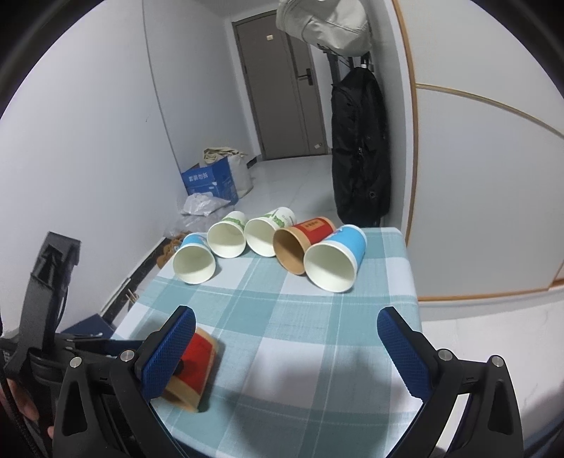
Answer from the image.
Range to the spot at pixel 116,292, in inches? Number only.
34.8

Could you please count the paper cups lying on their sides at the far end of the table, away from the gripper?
Five cups

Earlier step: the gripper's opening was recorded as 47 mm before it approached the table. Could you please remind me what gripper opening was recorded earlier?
47 mm

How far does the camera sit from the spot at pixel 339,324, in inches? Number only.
9.3

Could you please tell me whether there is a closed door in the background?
Yes, there is a closed grey door in the background.

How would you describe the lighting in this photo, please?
Bright and fairly even

